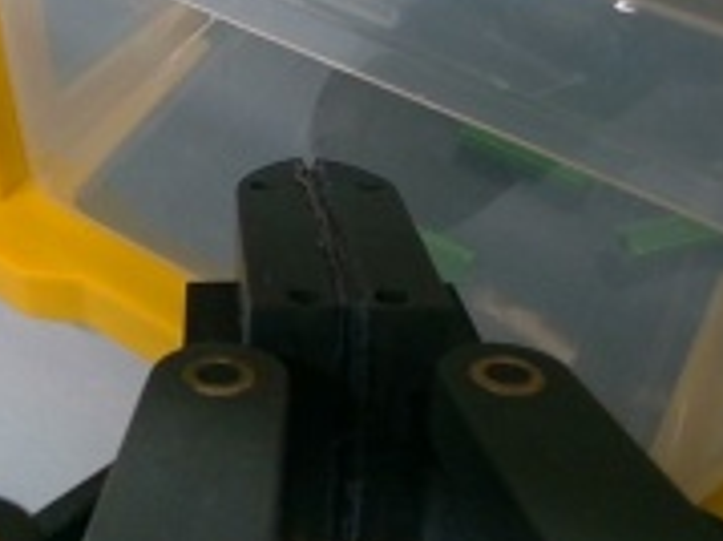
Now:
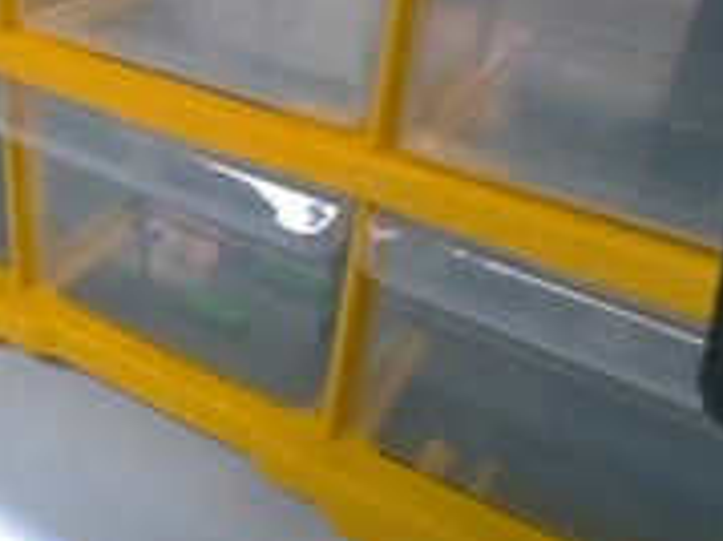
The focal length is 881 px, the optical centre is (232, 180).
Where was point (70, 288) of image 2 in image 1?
[97, 188]
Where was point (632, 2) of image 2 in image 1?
out of view
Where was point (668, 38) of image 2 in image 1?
out of view
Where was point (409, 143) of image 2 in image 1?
out of view
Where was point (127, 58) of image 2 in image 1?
out of view
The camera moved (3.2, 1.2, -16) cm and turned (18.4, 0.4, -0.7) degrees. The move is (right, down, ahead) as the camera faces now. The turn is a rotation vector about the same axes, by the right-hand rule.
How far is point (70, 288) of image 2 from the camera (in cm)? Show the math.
Same point in image 1: (97, 188)
Lens distortion: small
With the camera's turn undone = (97, 188) rotated by (-18.4, -0.4, 0.7) degrees = (81, 480)
Shift in y = 480 - 288 = 192 px
Pixels from centre = 480 - 180 = 300 px
Depth = (focal length * move down - pixels from centre * move ahead) / shift = (881 * 1.2 - 300 * (-16)) / 192 = (1057.2 - (-4800)) / 192 = 5857.2 / 192 = 30.5 cm
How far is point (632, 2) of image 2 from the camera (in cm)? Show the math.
Same point in image 1: out of view, so can't triangulate
Depth by eye ~ 16.4 cm
